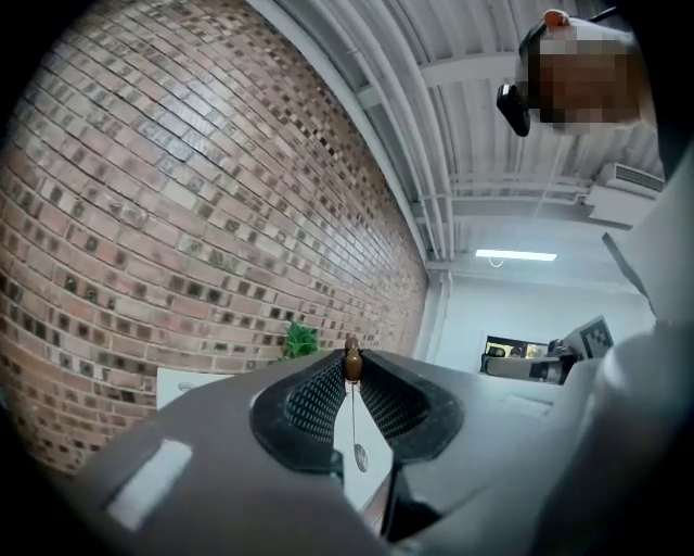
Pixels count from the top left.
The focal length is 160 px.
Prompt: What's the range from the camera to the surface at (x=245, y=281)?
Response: approx. 54 cm

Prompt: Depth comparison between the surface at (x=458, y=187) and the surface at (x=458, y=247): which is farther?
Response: the surface at (x=458, y=247)

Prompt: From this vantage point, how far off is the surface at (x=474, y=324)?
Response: approx. 280 cm

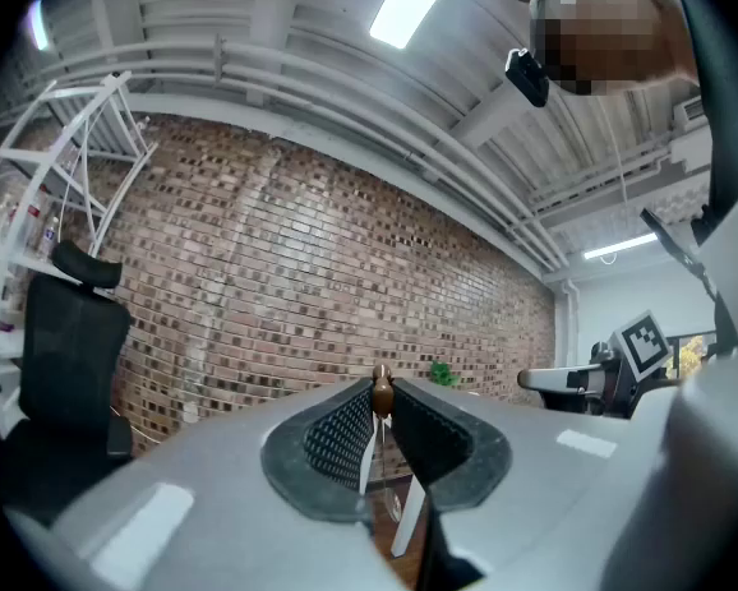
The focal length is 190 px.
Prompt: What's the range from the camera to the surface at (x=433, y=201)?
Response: approx. 164 cm

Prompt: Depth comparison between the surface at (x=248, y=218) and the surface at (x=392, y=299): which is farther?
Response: the surface at (x=392, y=299)

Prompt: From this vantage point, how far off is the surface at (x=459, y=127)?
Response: approx. 121 cm

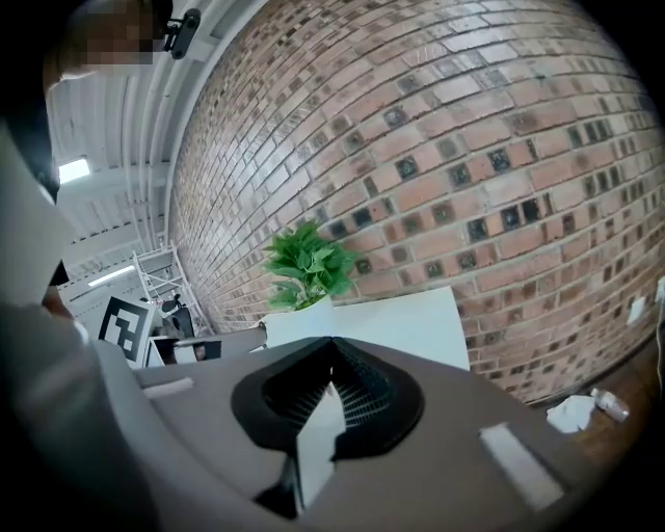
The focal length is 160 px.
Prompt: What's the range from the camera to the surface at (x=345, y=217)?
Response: approx. 41 cm

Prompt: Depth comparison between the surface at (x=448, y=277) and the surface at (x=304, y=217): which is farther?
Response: the surface at (x=304, y=217)

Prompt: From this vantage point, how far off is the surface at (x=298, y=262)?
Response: approx. 35 cm

